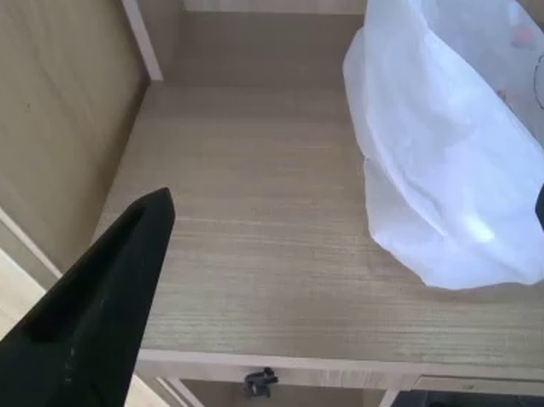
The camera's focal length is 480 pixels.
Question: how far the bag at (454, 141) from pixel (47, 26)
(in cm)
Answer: ~34.1 cm

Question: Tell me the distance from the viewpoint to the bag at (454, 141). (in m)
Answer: ~0.363 m

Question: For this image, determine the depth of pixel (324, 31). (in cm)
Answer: ~62.4 cm

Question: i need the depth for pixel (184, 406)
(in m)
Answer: ~0.915 m

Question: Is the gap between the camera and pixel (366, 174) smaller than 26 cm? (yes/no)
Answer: no

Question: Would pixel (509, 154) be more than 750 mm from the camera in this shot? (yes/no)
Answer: no

